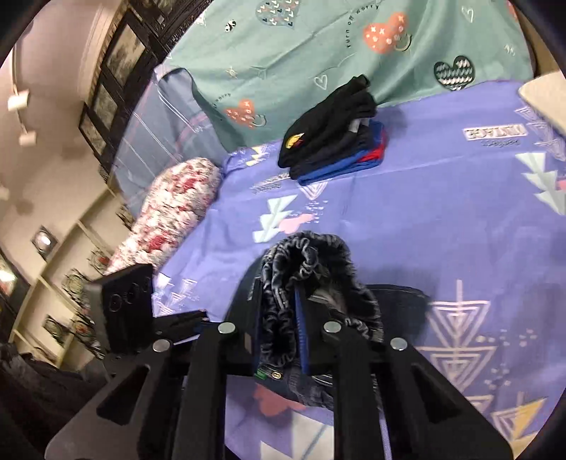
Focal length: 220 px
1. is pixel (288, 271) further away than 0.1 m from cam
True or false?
True.
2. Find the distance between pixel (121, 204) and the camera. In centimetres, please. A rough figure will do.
211 cm.
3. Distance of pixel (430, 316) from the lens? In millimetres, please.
186 mm.
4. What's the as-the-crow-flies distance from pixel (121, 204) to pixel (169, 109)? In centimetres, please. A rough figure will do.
192 cm.
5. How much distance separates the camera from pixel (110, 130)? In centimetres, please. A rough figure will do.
126 cm.
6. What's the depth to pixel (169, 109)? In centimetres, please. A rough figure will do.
82 cm.
